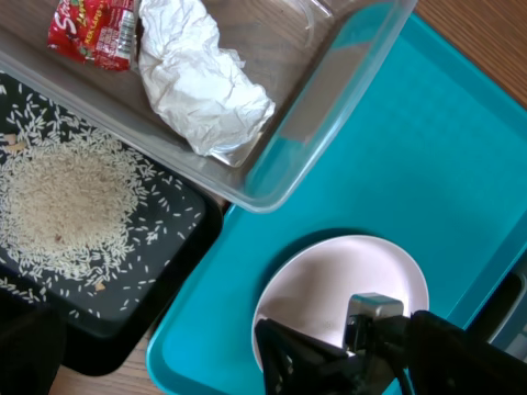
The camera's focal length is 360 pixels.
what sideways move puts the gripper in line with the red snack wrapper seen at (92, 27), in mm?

105mm left

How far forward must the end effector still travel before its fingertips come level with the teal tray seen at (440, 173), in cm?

Approximately 26.2cm

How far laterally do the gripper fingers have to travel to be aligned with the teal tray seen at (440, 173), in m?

0.206m right

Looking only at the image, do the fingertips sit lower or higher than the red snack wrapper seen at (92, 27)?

Lower

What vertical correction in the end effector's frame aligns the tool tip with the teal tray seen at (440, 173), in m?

0.063m down

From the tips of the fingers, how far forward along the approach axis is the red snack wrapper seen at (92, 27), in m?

Approximately 0.215m

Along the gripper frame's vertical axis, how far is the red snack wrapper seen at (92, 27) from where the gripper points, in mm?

71mm up

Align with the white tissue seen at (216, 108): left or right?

Left

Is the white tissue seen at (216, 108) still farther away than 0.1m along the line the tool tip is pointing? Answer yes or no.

Yes

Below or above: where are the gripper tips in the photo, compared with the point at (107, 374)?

Above

